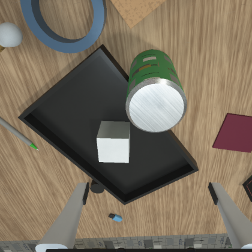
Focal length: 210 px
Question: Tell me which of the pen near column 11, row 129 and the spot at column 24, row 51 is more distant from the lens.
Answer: pen near column 11, row 129

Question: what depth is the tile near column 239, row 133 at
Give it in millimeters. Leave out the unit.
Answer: 376

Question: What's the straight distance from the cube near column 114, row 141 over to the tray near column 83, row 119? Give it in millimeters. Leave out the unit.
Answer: 79

